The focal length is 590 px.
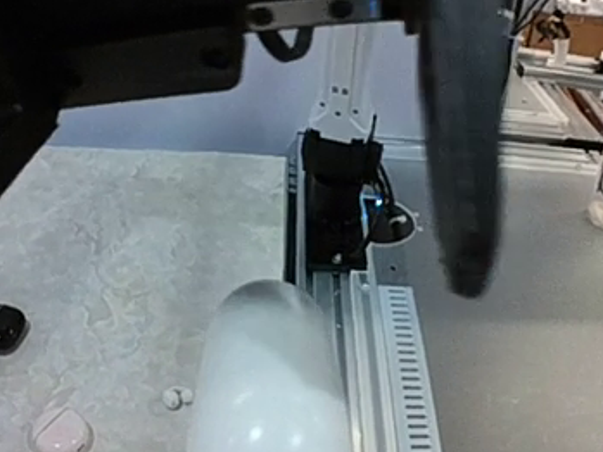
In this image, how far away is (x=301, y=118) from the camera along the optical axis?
879 mm

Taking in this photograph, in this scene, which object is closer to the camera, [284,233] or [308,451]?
[308,451]

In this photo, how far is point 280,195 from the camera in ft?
2.531

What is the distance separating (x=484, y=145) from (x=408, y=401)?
19.48 inches

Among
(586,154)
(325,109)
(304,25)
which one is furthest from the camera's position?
(586,154)

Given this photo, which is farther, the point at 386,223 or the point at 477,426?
the point at 386,223

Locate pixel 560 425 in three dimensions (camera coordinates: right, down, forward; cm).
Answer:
(24.8, 19.2, 50.6)

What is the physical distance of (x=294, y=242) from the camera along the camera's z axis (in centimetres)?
70.3

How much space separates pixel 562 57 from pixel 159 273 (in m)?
1.047

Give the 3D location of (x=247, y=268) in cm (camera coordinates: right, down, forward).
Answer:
(-6.0, 4.7, 65.5)

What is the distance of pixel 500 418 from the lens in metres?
0.512

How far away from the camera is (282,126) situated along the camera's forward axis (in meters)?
0.886

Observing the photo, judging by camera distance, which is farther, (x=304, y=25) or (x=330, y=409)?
(x=304, y=25)

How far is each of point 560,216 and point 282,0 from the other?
0.753 meters

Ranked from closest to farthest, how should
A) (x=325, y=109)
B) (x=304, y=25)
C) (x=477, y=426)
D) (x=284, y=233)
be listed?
(x=304, y=25), (x=477, y=426), (x=325, y=109), (x=284, y=233)

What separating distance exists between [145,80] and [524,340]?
556 mm

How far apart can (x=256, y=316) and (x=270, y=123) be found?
0.808 meters

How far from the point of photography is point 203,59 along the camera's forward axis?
0.438 ft

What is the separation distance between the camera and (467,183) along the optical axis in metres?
0.067

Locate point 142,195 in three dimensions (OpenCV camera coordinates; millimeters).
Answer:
(-207, -39, 748)

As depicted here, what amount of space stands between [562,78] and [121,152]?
933 millimetres

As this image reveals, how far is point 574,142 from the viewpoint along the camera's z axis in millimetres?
976

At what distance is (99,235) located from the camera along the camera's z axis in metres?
0.678
